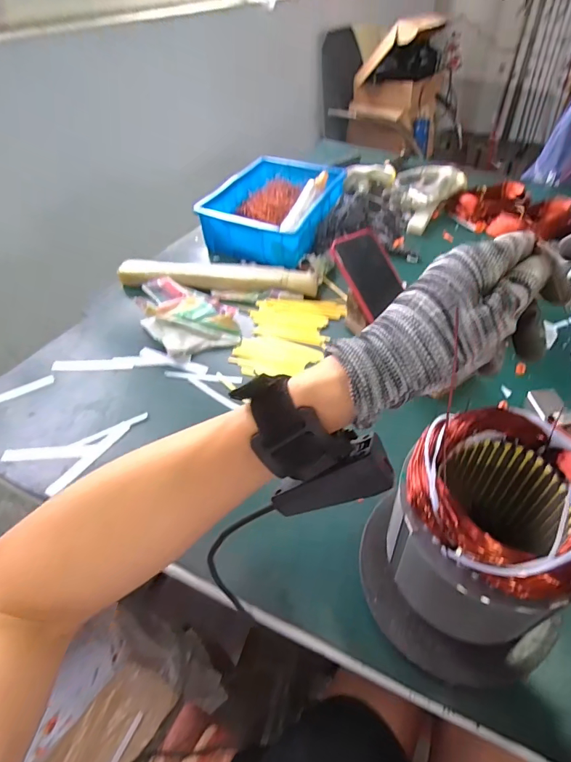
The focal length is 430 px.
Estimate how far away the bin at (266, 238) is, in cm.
87.4
